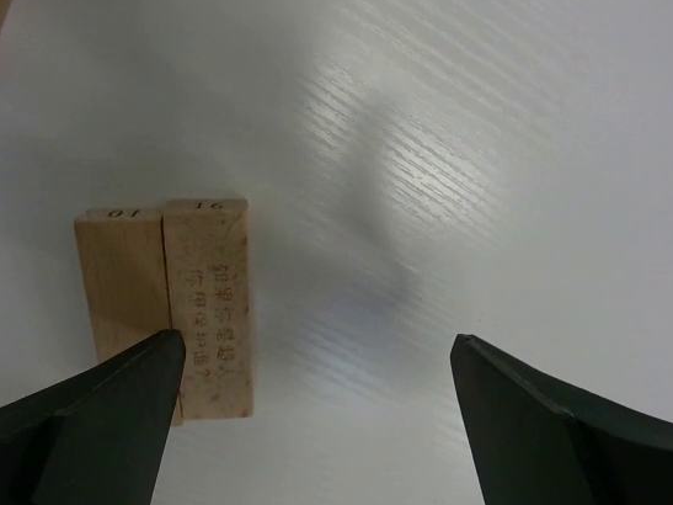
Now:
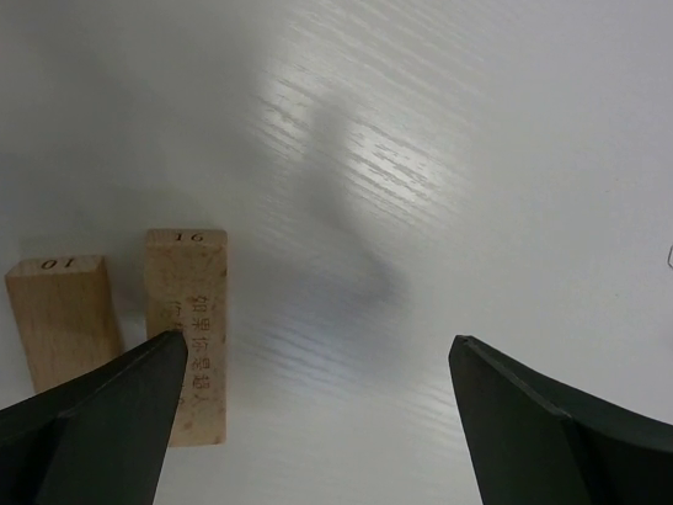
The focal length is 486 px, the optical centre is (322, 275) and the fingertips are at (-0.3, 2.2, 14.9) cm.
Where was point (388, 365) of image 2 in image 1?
[413, 360]
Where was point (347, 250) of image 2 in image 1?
[380, 242]
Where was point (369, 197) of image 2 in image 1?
[407, 192]
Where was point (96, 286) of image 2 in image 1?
[158, 238]
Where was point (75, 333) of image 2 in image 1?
[137, 284]
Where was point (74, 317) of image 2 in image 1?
[137, 267]
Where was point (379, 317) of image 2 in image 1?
[408, 311]
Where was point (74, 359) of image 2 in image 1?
[134, 311]
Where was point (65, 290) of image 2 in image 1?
[131, 238]
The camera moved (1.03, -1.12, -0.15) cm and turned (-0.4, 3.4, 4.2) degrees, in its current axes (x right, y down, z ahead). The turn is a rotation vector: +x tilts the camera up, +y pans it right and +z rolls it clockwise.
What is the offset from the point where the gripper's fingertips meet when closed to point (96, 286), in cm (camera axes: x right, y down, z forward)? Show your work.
In image 1: (158, 238)
Lens distortion: small
With the camera's turn undone = (158, 238) rotated by (0.4, -3.4, -4.2) degrees = (123, 247)
Parallax in y = 247 - 286 = -39 px
Pixels from centre = 247 - 275 = -28 px
Depth = (focal length * move down - pixels from centre * move ahead) / parallax = (486 * (-1.12) - (-28) * (-0.15)) / (-39) = (-544.32 - 4.2) / (-39) = -548.52 / (-39) = 14.1 cm
Right of the camera = (x - centre x) * depth / focal length = (96 - 322) * 14.1 / 486 = -6.6 cm
Down from the camera = (y - centre y) * depth / focal length = (286 - 275) * 14.1 / 486 = 0.3 cm
From the fingertips = (right, down, depth) - fingertips = (-6.6, 0.3, 14.1) - (-0.3, 2.2, 14.9) = (-6.3, -1.9, -0.8) cm
If I closed now, would that point be between the fingertips? no
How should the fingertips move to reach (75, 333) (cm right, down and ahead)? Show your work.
In image 1: (137, 284)
Lens distortion: small
With the camera's turn undone = (137, 284) rotated by (0.4, -3.4, -4.2) degrees = (104, 296)
Parallax in y = 296 - 333 = -37 px
Pixels from centre = 296 - 275 = 21 px
Depth = (focal length * move down - pixels from centre * move ahead) / parallax = (486 * (-1.12) - 21 * (-0.15)) / (-37) = (-544.32 - (-3.15)) / (-37) = -541.17 / (-37) = 14.6 cm
Right of the camera = (x - centre x) * depth / focal length = (75 - 322) * 14.6 / 486 = -7.4 cm
Down from the camera = (y - centre y) * depth / focal length = (333 - 275) * 14.6 / 486 = 1.7 cm
From the fingertips = (right, down, depth) - fingertips = (-7.4, 1.7, 14.6) - (-0.3, 2.2, 14.9) = (-7.1, -0.5, -0.3) cm
If I closed now, would that point be between the fingertips? no
